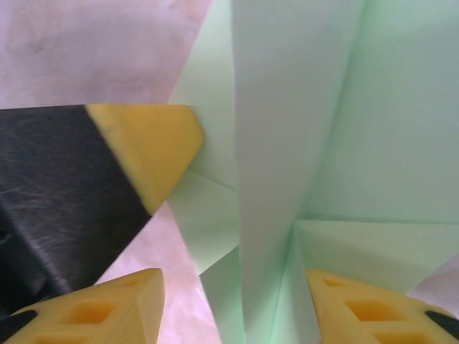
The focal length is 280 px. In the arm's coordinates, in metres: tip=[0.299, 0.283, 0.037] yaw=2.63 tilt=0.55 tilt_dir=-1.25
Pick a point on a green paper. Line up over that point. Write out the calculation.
Green paper: pixel (391, 256)
Where the gripper would land: (252, 260)
Error right in the image ≈ 0.048 m
Error up in the image ≈ 0.009 m
Image right, in the arm's axes = (cos(yaw), sin(yaw)) = (cos(2.63), sin(2.63)) = (-0.872, 0.490)
Image up, in the arm's axes = (-sin(yaw), cos(yaw)) = (-0.490, -0.872)
Move = error right × image right + error up × image up = 0.048 × (-0.872, 0.490) + 0.009 × (-0.490, -0.872) = (-0.046, 0.016) m
Target = tip + move = (0.299, 0.283) + (-0.046, 0.016) = (0.253, 0.299) m
Distance to move = √((-0.046)² + 0.016²) = 0.049 m
Lined up before the move (within 0.02 m)? 0.049 ≥ 0.02, so no
